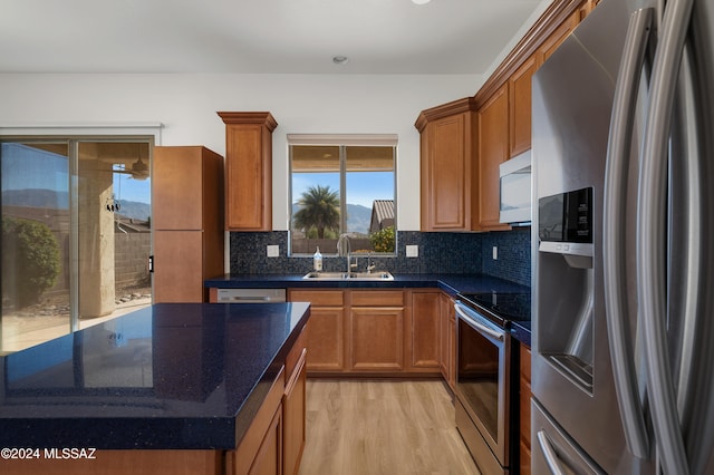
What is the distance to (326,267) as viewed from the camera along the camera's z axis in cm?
369

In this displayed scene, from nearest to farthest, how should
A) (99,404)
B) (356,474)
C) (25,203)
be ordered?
(99,404) < (356,474) < (25,203)

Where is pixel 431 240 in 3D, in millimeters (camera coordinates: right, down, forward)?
(730, 27, 3682)

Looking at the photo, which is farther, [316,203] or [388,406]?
[316,203]

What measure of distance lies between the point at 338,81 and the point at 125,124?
2.10m

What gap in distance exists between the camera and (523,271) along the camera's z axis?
2.78 metres

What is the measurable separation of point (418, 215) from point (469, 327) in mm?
1724

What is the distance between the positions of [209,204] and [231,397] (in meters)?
2.74

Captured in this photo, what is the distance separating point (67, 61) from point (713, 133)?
4493 mm

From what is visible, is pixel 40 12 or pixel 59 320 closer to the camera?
pixel 40 12

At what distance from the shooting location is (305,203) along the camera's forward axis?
12.5 feet

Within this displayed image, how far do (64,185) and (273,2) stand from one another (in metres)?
2.82

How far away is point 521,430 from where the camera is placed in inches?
63.3

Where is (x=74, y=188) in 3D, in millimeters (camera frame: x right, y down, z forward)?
(-2784, -478, 3684)

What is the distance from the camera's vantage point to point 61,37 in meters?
2.98

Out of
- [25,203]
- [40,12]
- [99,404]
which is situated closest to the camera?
[99,404]

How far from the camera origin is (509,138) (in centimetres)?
246

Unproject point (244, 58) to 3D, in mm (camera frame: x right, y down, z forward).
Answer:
(-998, -1594, 3330)

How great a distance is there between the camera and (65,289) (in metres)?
3.69

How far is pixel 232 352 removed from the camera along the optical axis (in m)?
1.10

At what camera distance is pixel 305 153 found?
3795mm

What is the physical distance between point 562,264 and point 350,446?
1.80 meters
